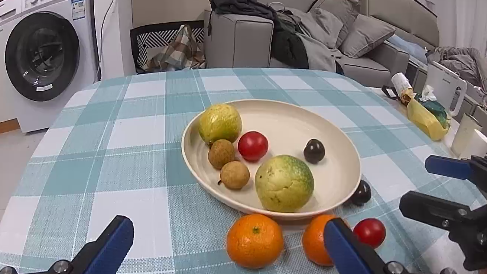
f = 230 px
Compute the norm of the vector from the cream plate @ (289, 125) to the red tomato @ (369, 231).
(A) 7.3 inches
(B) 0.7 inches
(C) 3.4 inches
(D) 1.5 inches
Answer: A
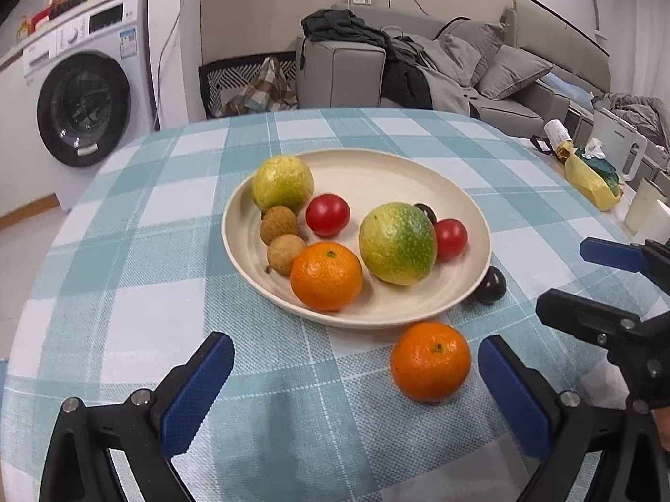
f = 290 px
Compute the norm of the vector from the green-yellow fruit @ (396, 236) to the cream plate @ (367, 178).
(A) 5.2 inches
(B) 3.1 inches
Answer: A
